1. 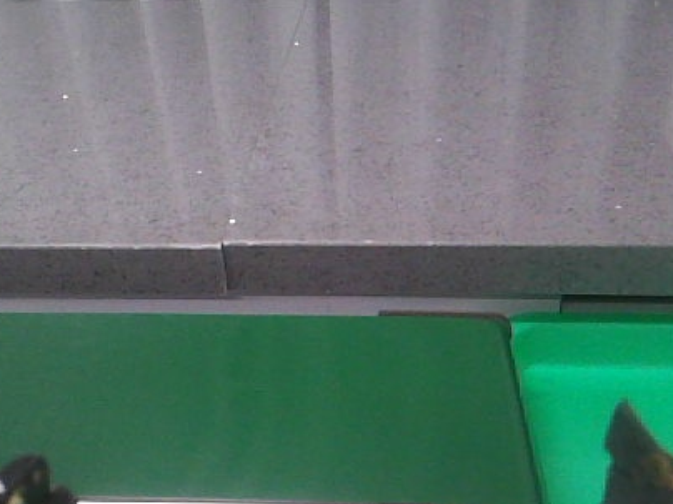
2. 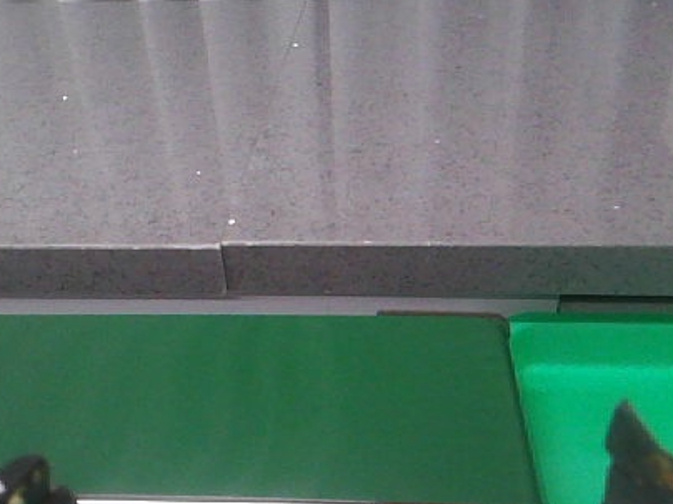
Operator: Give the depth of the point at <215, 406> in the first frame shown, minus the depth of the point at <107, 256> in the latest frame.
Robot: -10.7 cm
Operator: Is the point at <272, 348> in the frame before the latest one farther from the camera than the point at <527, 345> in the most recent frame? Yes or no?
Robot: No
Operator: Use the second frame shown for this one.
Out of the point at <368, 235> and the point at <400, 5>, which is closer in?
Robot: The point at <368, 235>
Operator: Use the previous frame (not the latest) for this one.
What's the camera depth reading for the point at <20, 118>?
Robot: 74.3 cm
